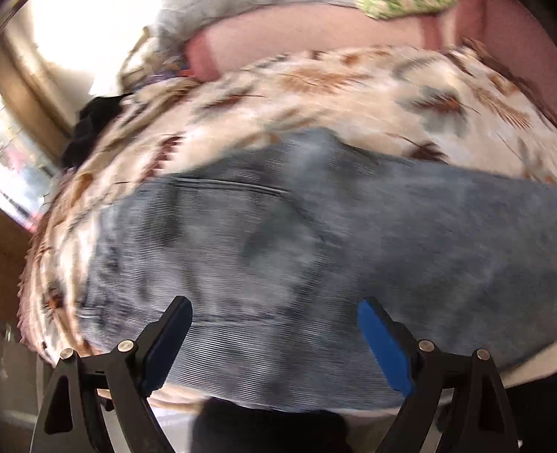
### The surface at [353, 187] vs the surface at [276, 130]: is the first one farther from the camera? (Y/N)
N.

### Depth reading at the surface at [114, 257]?
Depth: 7.3 inches.

### I want to know how far the surface at [353, 187] is from the surface at [176, 135].
About 13.3 inches.

### Please determine how far apart the surface at [149, 321] and the surface at [114, 257] are.
Somewhere around 3.5 inches.

### The surface at [95, 306] or the surface at [176, 135]: which one is nearer the camera?
Looks like the surface at [95, 306].

### what depth is the surface at [425, 303] at
It's about 4.9 inches away.

### Let me check the distance from the surface at [425, 303] to the surface at [95, 306].
Straight line: 11.2 inches.

